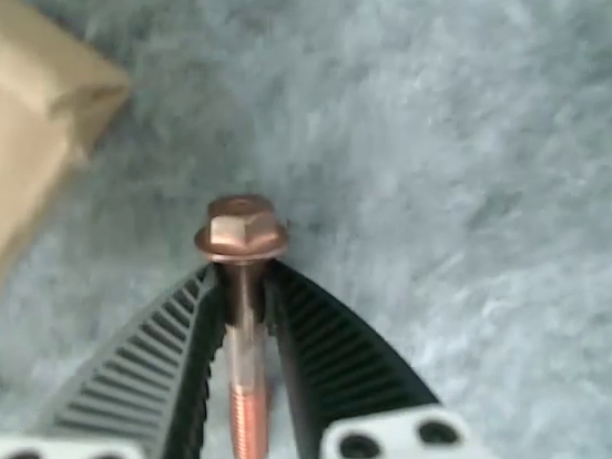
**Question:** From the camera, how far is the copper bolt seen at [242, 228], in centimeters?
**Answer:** Roughly 10.5 cm from the viewpoint.

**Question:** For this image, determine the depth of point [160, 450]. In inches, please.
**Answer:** I'd estimate 2.9 in.

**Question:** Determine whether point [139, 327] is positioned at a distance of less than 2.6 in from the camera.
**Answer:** No.

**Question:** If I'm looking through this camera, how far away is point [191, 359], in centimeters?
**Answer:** Roughly 9.1 cm from the viewpoint.

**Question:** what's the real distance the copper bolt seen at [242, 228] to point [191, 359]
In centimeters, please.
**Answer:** Estimated: 2.9 cm.

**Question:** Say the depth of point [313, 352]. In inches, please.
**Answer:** It's 3.7 in away.

